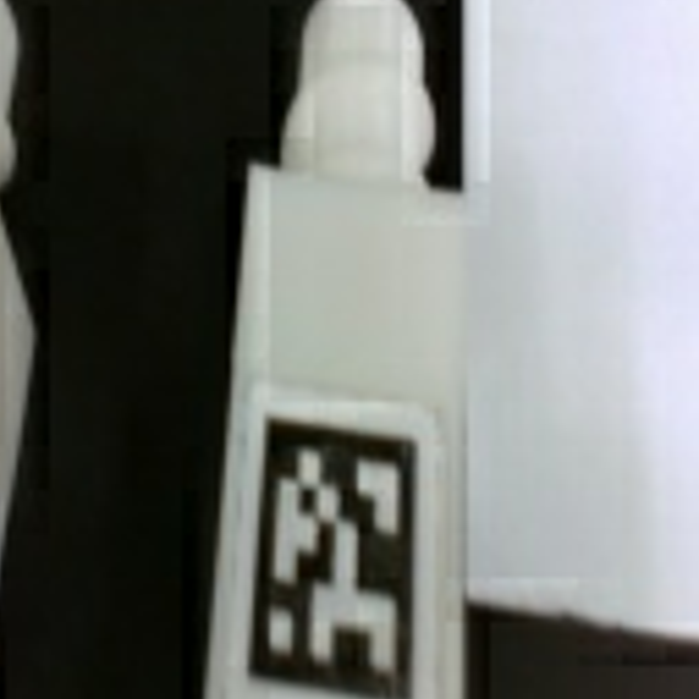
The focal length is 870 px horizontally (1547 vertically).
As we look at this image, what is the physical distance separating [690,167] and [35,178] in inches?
4.71

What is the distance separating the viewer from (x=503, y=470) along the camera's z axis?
5.70 inches

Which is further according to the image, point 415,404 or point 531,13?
point 531,13

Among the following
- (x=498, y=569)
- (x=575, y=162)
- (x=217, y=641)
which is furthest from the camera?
(x=575, y=162)

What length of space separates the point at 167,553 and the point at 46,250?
4.1cm

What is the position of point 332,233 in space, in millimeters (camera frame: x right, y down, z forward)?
(-2, -9, 121)

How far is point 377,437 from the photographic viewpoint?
0.112 meters

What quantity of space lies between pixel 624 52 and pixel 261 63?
0.069 meters

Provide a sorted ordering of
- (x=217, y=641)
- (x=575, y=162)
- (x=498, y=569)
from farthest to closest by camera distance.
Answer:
(x=575, y=162) > (x=498, y=569) > (x=217, y=641)

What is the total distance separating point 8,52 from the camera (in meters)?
0.144

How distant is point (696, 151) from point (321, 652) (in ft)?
0.327

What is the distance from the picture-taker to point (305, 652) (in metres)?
0.103

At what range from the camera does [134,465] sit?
142 mm

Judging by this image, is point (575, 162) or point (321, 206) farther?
point (575, 162)

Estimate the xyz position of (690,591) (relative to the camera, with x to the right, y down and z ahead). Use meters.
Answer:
(0.053, 0.021, 0.140)

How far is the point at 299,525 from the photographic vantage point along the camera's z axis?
108 mm

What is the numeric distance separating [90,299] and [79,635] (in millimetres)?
35

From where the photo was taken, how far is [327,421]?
0.112 m

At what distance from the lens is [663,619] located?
0.456ft

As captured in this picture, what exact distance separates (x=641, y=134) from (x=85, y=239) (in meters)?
0.102

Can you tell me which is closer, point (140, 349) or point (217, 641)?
point (217, 641)

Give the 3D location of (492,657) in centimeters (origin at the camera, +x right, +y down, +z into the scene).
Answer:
(2.2, 2.7, 13.6)

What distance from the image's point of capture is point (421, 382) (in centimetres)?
11.5
